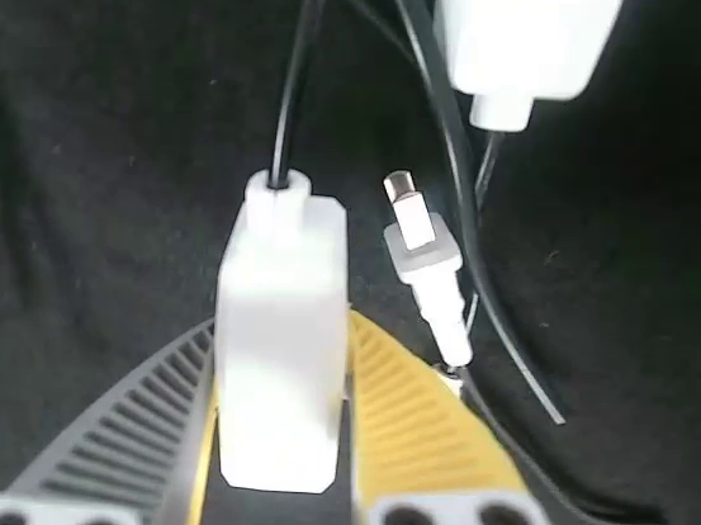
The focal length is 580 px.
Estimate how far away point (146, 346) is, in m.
0.158
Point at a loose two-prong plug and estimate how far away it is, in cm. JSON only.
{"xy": [420, 252], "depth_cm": 13.0}
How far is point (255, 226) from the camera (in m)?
0.103
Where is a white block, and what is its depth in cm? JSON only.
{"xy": [279, 322], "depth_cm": 10.0}
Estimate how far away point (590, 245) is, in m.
0.148
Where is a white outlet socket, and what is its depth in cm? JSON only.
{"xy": [538, 18], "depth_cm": 10.4}
